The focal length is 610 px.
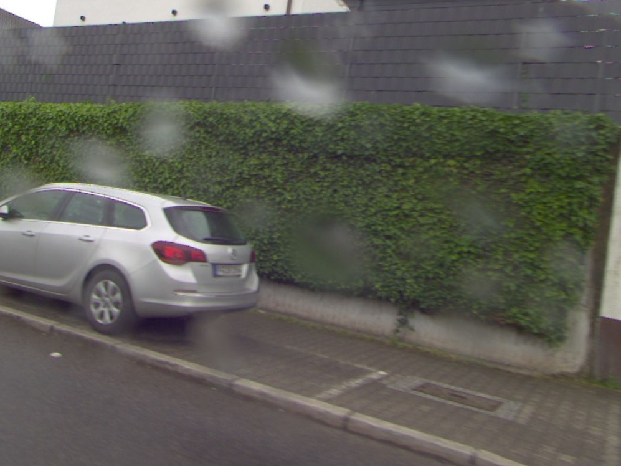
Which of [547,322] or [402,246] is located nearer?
[547,322]

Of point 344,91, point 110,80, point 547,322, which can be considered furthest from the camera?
point 110,80

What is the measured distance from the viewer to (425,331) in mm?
8460

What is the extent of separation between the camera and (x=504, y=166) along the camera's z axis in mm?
7886

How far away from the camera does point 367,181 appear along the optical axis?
8566mm

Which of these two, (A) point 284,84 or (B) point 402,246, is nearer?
(B) point 402,246

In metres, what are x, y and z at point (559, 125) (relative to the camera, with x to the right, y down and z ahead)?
(2.99, -1.25, 7.64)

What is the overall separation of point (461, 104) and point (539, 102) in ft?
3.23

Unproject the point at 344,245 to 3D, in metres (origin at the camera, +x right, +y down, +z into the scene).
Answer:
(0.46, 0.16, 8.61)

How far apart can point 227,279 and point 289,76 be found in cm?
452

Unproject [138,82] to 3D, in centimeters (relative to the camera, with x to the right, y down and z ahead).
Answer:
(-330, -278, 1151)

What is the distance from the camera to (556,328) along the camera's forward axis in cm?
747

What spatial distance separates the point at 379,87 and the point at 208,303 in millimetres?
4557

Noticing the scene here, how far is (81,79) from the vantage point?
12.2 meters

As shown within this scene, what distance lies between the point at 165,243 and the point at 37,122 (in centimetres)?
717

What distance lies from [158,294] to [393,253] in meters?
3.52

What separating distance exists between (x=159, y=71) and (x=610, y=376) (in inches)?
339

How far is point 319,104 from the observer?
904cm

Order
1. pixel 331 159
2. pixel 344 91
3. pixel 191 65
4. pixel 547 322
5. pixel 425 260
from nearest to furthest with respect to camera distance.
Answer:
pixel 547 322
pixel 425 260
pixel 331 159
pixel 344 91
pixel 191 65

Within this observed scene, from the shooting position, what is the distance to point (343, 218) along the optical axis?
341 inches

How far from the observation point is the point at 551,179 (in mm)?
7615

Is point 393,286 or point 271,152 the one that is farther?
point 271,152

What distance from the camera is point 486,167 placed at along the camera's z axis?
26.1 feet
